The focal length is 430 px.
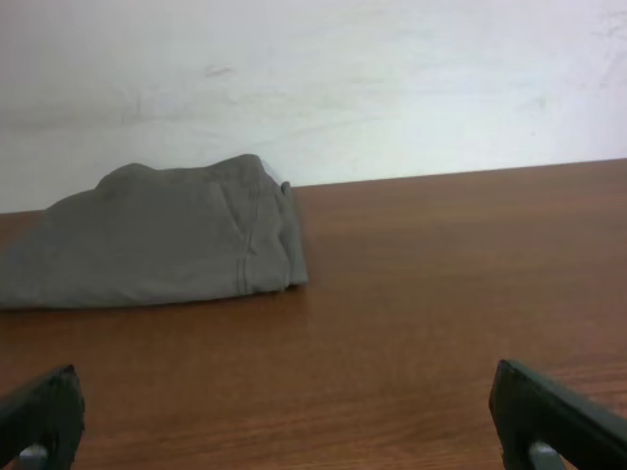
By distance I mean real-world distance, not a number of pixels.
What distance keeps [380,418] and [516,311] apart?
172mm

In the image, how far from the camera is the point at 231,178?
21.88 inches

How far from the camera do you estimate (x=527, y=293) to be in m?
0.40

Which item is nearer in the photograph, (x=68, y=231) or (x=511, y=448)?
(x=511, y=448)

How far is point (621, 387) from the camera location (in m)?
0.31

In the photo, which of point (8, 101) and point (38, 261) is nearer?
point (38, 261)

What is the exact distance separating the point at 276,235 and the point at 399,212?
0.611 ft

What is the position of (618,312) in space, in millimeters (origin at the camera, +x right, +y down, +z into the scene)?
(264, 67, 379)

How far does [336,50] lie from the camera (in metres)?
0.56

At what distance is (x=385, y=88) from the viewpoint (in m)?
0.59

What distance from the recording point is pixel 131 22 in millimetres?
509

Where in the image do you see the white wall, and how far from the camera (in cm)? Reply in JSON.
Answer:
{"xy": [393, 78], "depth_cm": 58.2}

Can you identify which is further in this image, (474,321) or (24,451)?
(474,321)

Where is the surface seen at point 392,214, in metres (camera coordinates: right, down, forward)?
(0.100, -0.026, 0.549)

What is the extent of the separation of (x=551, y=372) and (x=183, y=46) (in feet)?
1.72

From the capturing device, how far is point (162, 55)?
1.737 ft

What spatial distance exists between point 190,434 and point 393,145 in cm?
47.9

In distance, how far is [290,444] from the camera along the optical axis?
27.2 centimetres

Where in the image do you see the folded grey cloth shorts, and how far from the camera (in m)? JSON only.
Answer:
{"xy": [152, 235], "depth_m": 0.453}
